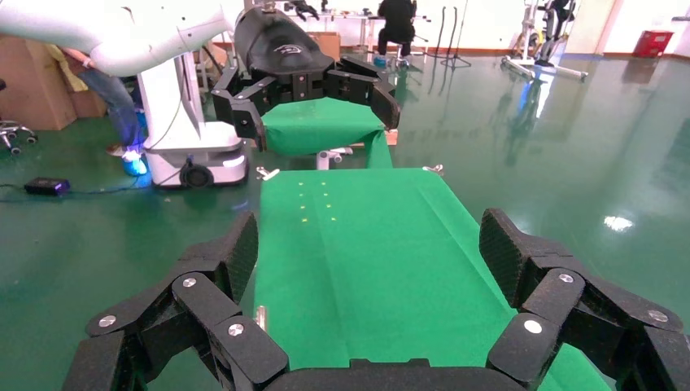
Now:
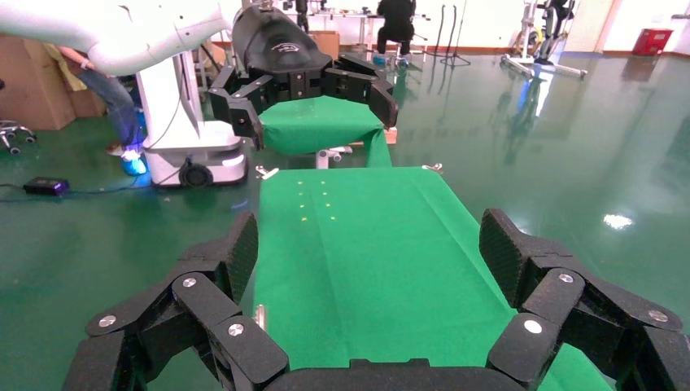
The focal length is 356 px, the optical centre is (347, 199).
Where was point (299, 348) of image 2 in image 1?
[299, 348]
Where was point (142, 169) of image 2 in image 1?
[143, 170]
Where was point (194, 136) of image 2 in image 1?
[195, 137]
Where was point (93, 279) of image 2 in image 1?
[93, 280]
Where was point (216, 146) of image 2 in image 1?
[217, 146]
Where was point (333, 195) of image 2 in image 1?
[333, 196]
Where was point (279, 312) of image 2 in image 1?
[280, 313]
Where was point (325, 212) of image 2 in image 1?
[325, 213]
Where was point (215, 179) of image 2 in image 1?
[215, 180]
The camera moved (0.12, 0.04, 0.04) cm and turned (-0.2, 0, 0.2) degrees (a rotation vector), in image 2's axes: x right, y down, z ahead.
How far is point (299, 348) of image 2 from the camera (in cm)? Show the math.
Match in image 1: (299, 348)
Lens distortion: small
Corrected for the turn = (299, 348) rotated by (0.2, 0, -0.2) degrees = (300, 347)
Parallax in x = 300 - 299 = 1 px, too small to triangulate
Depth by eye ≈ 60.7 cm
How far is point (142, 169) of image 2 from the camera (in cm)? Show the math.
Match in image 1: (143, 170)
Lens distortion: small
Corrected for the turn = (143, 170) rotated by (0.2, 0, -0.2) degrees = (143, 169)
Parallax in x = 143 - 142 = 1 px, too small to triangulate
Depth by eye ≈ 200.4 cm
